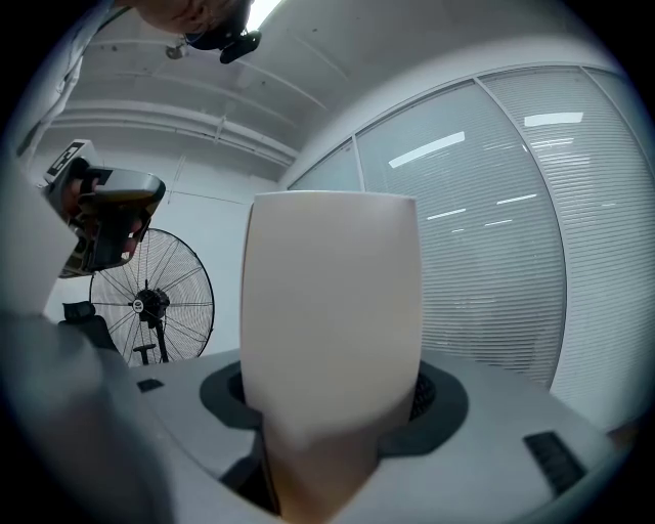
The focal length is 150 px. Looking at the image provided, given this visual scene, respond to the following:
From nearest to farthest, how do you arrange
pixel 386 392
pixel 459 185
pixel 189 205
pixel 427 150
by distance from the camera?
pixel 386 392, pixel 459 185, pixel 427 150, pixel 189 205

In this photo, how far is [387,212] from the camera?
6.0 centimetres

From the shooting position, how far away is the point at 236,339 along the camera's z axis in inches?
56.76

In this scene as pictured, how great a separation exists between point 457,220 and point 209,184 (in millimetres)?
2412

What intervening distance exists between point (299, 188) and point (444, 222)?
160.4 cm

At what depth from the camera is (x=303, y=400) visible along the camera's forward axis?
5.6 cm

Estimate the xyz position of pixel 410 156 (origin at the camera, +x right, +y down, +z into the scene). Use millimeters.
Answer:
(555, -712, 853)

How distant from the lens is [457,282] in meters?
0.671

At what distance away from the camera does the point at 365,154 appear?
3.654 ft

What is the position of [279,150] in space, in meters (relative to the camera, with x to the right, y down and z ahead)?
(-0.651, -1.471, 1.751)

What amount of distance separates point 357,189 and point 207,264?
5.431 ft

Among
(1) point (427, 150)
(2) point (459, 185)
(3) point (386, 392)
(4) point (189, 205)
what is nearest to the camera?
(3) point (386, 392)

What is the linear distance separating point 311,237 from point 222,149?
2.657 metres

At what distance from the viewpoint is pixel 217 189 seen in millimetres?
1559

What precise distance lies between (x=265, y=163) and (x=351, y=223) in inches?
107.26

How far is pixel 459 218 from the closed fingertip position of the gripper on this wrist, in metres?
0.950

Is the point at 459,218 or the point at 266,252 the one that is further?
the point at 459,218

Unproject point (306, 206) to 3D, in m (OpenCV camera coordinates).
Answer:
(-0.009, -0.022, 0.060)

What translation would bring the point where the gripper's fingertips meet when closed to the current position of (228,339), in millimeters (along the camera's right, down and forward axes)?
(-1068, 785, 1281)

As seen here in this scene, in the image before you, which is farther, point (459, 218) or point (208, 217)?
point (208, 217)

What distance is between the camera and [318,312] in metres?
0.058

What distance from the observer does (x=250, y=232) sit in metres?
0.058

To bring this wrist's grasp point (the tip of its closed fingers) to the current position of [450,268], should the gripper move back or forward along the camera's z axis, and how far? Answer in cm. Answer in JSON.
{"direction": "forward", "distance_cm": 59.8}

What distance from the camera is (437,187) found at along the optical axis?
0.749 m

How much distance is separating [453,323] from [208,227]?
2.280 metres

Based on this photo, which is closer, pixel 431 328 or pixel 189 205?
pixel 431 328

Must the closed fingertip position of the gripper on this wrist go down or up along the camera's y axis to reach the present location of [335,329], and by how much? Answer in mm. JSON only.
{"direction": "up", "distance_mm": 26}
